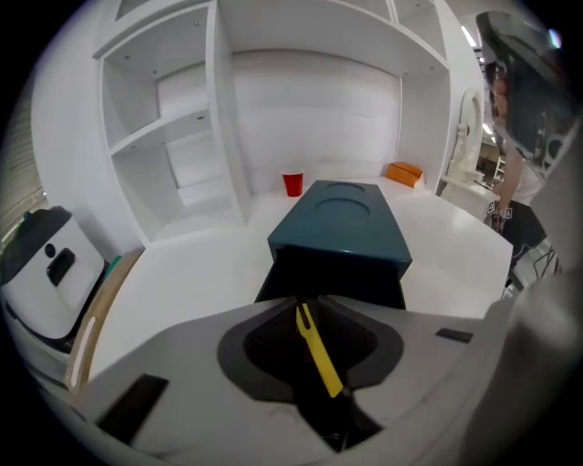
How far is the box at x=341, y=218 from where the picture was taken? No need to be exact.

I'd say 166 mm.

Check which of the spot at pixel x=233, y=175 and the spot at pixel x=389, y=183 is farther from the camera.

The spot at pixel x=389, y=183 is farther.

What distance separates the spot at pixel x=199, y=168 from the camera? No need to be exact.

The camera is 371 mm from the spot at pixel x=199, y=168.

